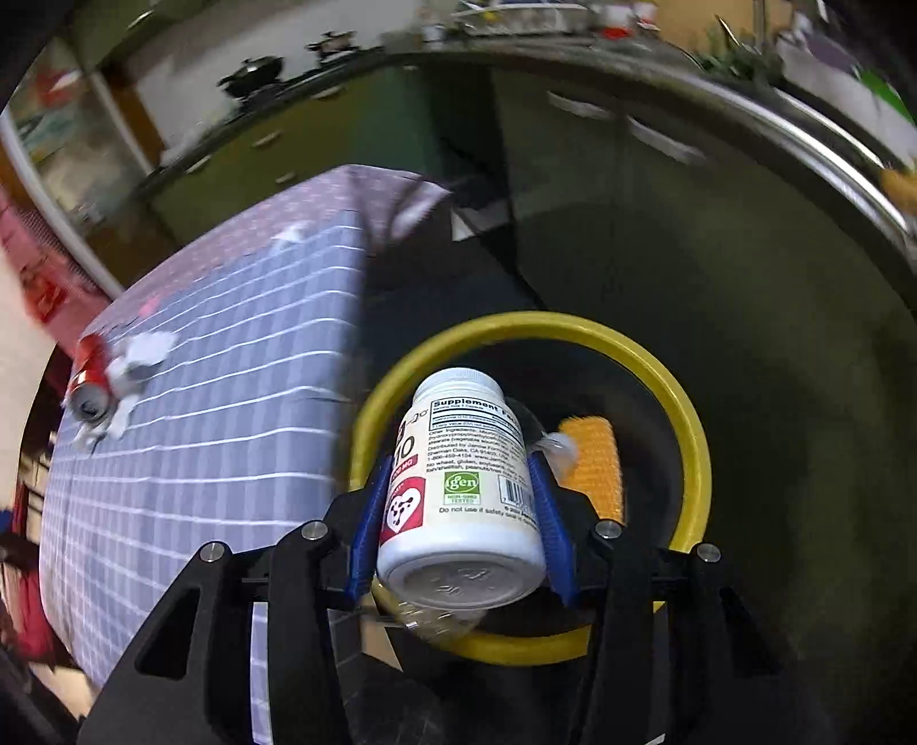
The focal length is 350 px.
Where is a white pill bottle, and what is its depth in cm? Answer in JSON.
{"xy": [459, 539], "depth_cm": 7.5}
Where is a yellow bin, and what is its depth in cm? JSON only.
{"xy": [437, 353], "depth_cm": 25.7}
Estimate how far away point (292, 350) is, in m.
0.224
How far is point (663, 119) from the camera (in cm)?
27.5
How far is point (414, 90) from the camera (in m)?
1.042
